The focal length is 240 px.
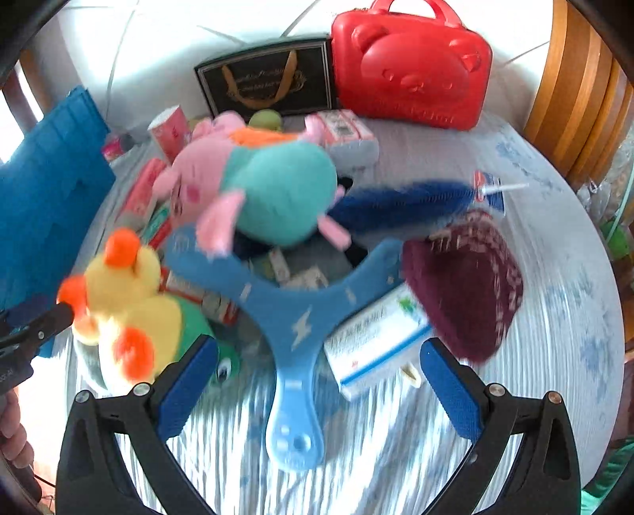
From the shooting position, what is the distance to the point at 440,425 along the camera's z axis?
17.9 centimetres

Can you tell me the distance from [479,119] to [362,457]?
0.702 meters

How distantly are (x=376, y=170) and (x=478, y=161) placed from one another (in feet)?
0.686

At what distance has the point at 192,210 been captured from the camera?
229 millimetres

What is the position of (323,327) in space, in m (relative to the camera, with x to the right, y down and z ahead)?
(0.007, 0.054, 0.217)

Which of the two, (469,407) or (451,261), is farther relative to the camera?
(451,261)

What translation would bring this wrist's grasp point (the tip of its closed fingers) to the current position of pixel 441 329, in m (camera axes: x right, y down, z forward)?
(0.084, 0.005, 0.017)

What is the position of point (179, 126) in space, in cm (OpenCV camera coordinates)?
(-27.8, -28.7, 37.6)

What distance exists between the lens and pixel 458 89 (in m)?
0.291

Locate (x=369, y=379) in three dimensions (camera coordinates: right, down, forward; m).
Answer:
(0.041, 0.085, 0.168)

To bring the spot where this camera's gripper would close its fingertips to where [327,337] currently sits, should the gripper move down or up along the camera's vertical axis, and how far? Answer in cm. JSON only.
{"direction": "down", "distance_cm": 2.8}

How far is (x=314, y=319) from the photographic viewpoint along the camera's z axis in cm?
21.8

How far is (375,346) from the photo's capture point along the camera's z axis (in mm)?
182

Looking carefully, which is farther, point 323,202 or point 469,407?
point 323,202

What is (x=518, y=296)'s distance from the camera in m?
0.171

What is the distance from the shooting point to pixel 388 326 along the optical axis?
192 mm

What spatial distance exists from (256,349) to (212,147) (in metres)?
0.214

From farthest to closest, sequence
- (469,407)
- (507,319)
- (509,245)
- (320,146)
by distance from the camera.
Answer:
(509,245), (320,146), (507,319), (469,407)

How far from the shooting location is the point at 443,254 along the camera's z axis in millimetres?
193

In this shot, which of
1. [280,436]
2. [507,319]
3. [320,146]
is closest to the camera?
[507,319]

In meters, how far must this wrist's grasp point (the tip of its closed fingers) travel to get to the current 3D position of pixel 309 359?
0.094

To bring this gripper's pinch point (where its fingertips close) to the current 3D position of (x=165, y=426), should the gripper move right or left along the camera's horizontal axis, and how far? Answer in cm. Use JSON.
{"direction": "left", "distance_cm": 5.1}

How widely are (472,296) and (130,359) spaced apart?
261mm

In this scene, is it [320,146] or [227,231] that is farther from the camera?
[320,146]

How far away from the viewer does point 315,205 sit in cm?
21.2

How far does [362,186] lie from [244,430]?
1.112 ft

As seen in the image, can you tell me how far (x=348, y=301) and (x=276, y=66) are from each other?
451 mm
